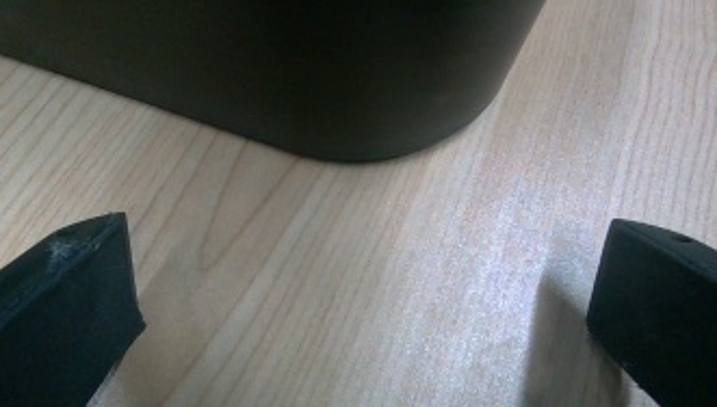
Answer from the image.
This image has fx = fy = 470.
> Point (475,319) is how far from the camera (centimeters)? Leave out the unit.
9.7
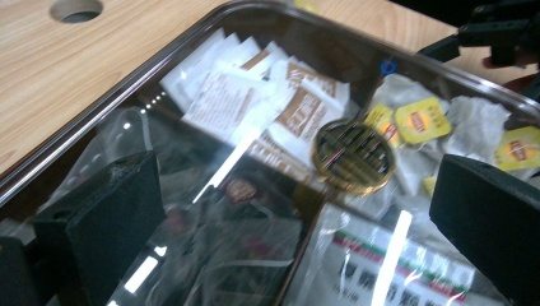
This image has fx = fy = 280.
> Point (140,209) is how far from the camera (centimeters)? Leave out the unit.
7.7
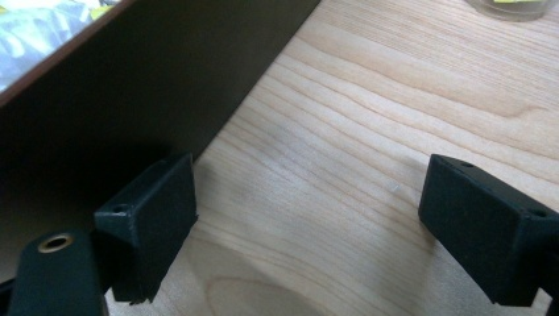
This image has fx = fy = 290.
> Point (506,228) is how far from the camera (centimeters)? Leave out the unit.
6.0
